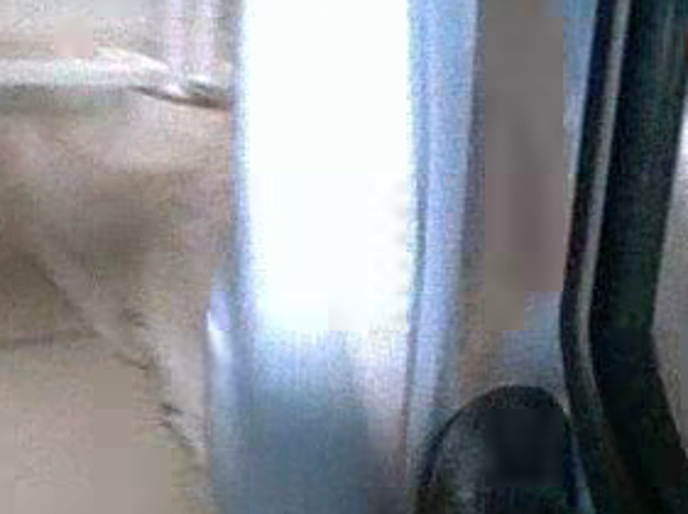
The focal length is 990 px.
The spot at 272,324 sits 10.5 centimeters from the camera.
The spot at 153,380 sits 81.1 centimeters from the camera.
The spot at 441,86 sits 10.5 centimeters from the camera.
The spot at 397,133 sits 10.6 centimeters from the camera.
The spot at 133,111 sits 89.6 centimeters from the camera.
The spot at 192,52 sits 90.7 centimeters from the camera.
